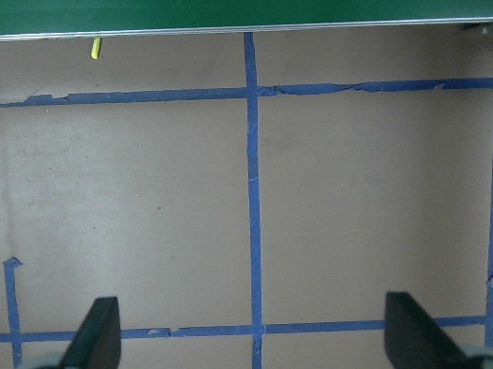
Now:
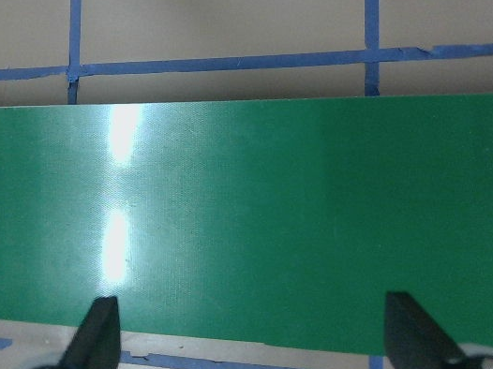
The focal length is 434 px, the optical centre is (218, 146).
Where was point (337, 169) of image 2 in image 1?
out of view
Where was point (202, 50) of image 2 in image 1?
out of view
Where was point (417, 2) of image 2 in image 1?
out of view
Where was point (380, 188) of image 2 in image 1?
out of view
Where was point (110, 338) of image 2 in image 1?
on the gripper
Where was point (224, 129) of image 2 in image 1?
out of view
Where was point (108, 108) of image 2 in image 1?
out of view
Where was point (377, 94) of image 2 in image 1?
out of view
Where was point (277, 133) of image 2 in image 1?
out of view
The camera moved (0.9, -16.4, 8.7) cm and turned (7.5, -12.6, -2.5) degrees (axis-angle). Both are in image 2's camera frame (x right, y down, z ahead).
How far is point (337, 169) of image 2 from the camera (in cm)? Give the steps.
Same point in image 1: out of view, so can't triangulate
Depth ≈ 26.1 cm
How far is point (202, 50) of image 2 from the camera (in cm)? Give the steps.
Same point in image 1: out of view, so can't triangulate
Depth ≈ 35.3 cm
